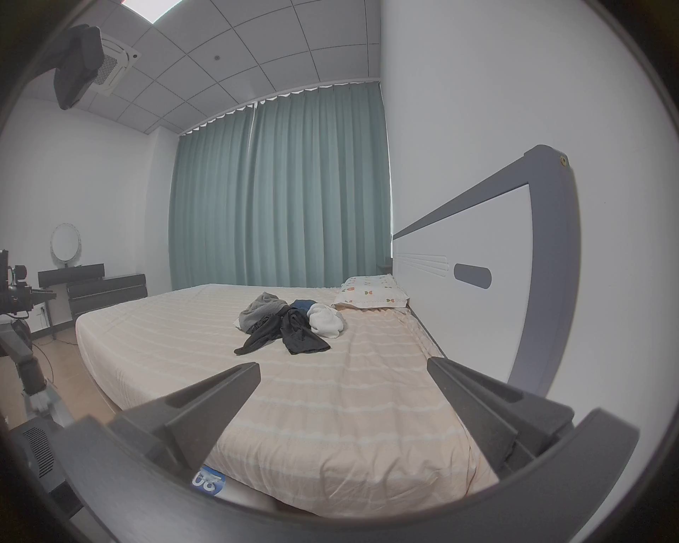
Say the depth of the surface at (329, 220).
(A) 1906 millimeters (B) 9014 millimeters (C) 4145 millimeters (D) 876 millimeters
A
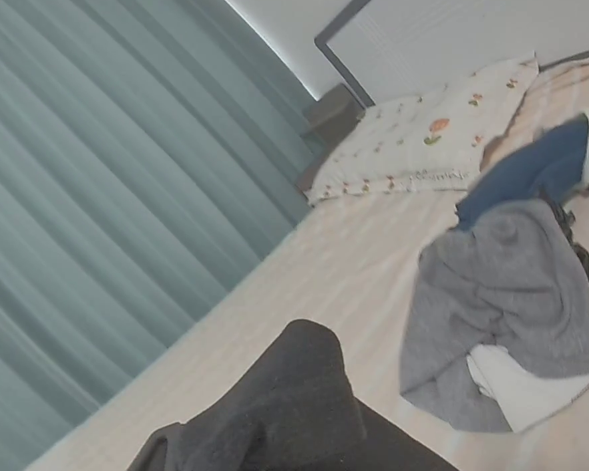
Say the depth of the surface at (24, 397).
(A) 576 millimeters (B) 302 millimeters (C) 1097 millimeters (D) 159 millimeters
C
